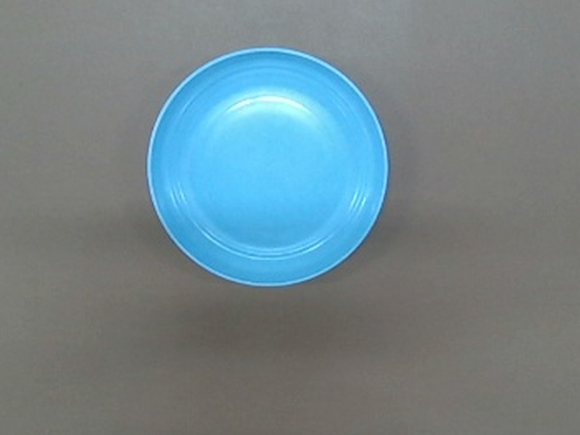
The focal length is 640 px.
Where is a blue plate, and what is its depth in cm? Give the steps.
Location: (266, 156)
Edges: (149, 167), (387, 167)
Span in the image = 387 - 149 = 238 px
Real span ~ 19.7 cm
Depth = focal length * real span / span in the image = 640 * 19.7 / 238 = 53.0 cm
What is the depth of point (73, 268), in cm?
57.0
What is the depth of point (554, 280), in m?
0.57
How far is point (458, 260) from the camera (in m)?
0.57
